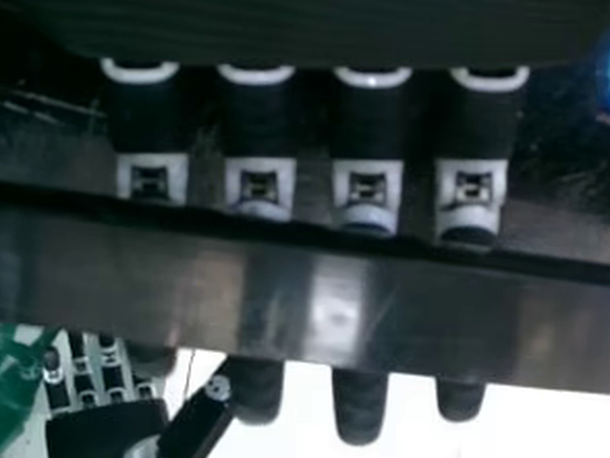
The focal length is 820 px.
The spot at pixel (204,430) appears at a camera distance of 42.7 cm.
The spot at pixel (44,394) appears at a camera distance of 48.6 cm.
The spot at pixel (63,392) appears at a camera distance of 45.6 cm.
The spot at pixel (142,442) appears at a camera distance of 43.5 cm.
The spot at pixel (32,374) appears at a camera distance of 45.9 cm.
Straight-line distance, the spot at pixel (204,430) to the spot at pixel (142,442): 3.8 cm.
